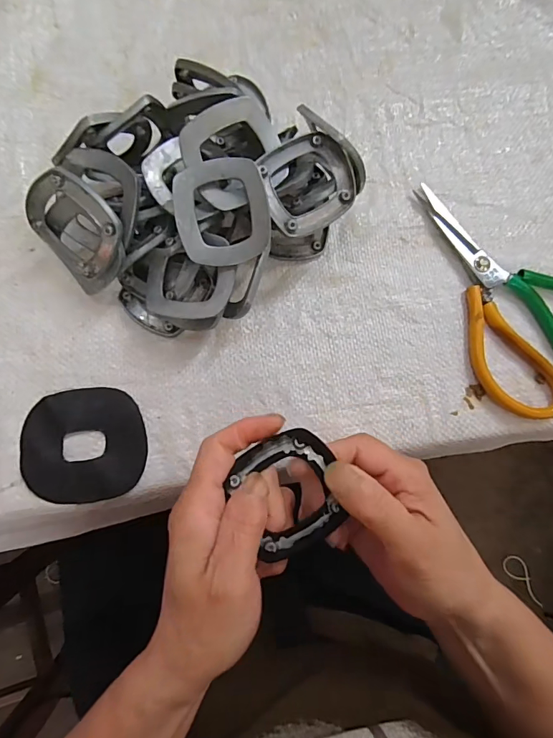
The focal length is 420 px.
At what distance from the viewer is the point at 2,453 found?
11.02 inches

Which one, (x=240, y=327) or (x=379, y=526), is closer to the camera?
(x=379, y=526)

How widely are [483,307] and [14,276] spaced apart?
346 millimetres

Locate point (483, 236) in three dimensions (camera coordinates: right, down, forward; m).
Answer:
(0.162, -0.103, 0.325)

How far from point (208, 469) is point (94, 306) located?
0.540 feet

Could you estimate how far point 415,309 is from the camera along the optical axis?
317 mm

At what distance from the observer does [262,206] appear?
0.253 metres

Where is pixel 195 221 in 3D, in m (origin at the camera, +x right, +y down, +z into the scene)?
(-0.050, -0.092, 0.258)

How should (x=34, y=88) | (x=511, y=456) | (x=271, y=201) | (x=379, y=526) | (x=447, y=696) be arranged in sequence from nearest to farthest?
(x=379, y=526)
(x=271, y=201)
(x=447, y=696)
(x=34, y=88)
(x=511, y=456)

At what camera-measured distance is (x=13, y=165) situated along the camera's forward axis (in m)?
0.309

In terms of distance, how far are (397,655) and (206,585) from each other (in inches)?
9.00

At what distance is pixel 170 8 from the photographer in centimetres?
34.3

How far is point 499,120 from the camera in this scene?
346 millimetres

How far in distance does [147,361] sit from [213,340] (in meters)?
0.049

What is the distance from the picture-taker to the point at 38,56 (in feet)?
1.051

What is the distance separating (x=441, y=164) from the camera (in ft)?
1.103

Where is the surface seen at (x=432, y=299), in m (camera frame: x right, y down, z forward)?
(0.119, -0.053, 0.319)

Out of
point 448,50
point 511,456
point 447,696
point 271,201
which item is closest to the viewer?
point 271,201

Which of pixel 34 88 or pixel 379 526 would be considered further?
pixel 34 88

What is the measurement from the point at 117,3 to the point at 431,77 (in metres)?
0.265

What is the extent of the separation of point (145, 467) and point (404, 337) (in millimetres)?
210

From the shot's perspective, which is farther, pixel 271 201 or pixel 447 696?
pixel 447 696

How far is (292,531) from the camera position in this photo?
216mm
